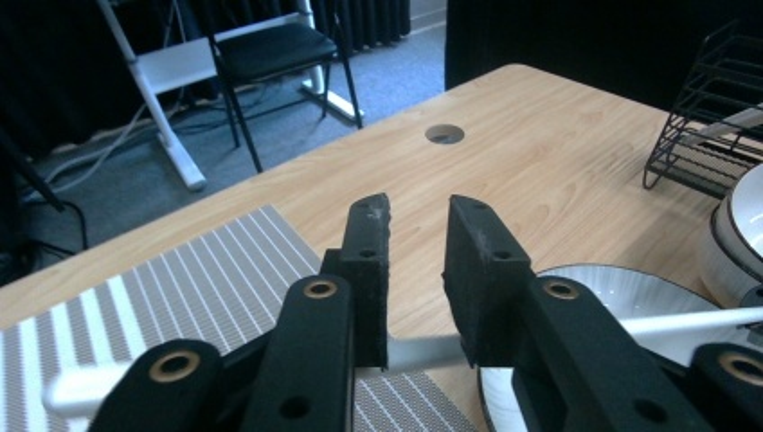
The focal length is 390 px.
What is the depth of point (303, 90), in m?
2.011
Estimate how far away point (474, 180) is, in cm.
42.7
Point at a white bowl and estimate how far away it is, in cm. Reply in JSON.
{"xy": [729, 281], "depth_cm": 25.5}
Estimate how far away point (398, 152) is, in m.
0.477
